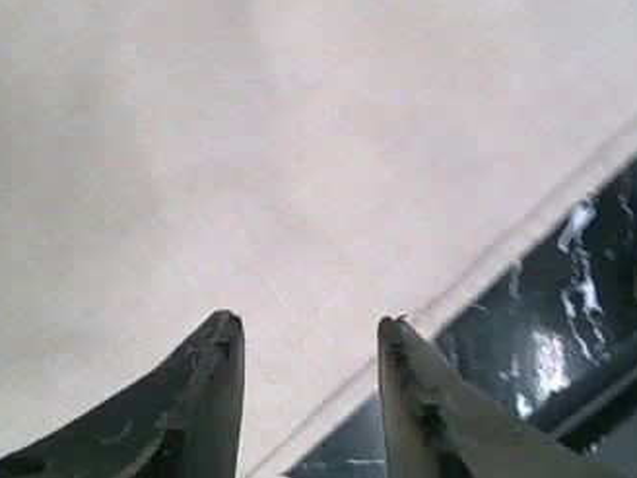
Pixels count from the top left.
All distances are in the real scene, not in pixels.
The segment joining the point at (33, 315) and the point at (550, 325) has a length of twenty-one centimetres.
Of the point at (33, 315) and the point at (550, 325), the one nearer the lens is the point at (33, 315).
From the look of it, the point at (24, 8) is eighteen centimetres from the camera.
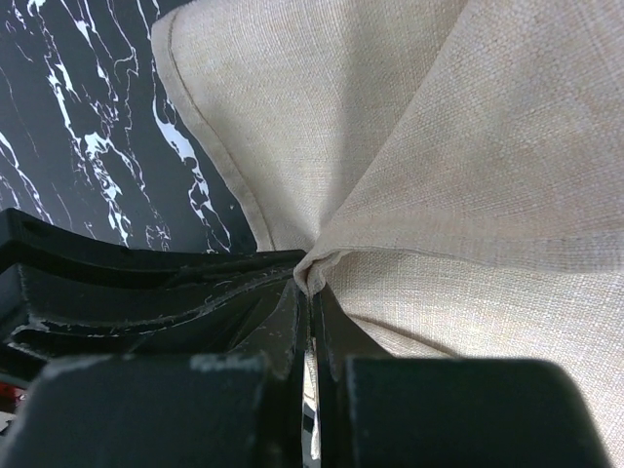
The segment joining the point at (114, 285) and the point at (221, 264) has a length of four centimetres.
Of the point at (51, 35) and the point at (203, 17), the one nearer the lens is the point at (203, 17).
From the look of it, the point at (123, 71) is nineteen centimetres from the camera.
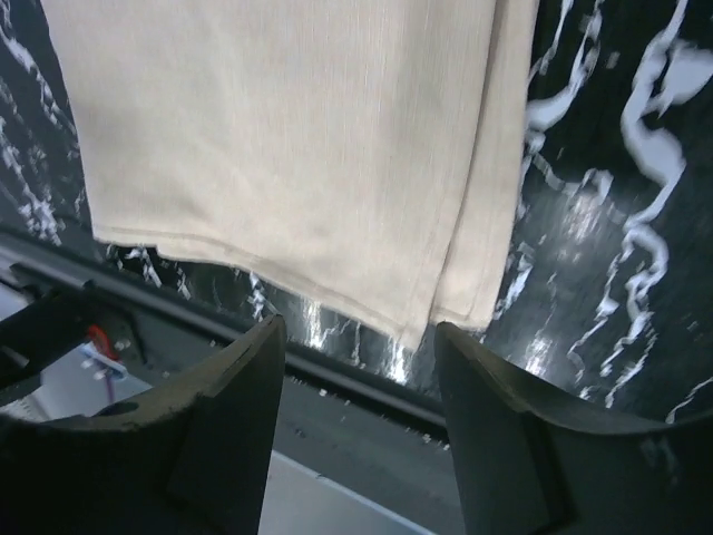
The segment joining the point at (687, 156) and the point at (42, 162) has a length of forty-four centimetres.
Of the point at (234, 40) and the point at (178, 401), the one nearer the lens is the point at (178, 401).
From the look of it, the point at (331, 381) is thirty-three centimetres from the camera.
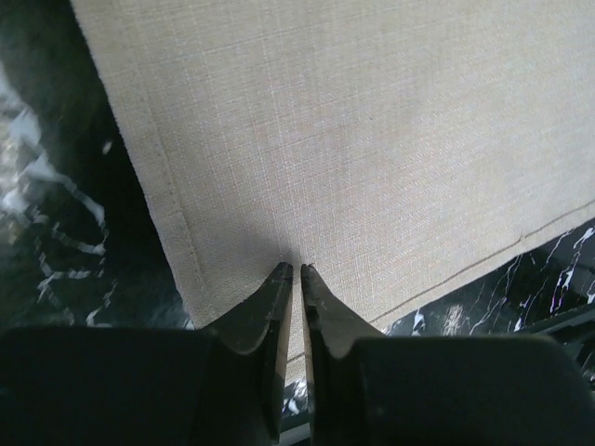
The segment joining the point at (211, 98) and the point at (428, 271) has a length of fourteen centimetres.
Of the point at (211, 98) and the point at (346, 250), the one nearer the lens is the point at (211, 98).
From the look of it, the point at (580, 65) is eighteen centimetres from the camera.
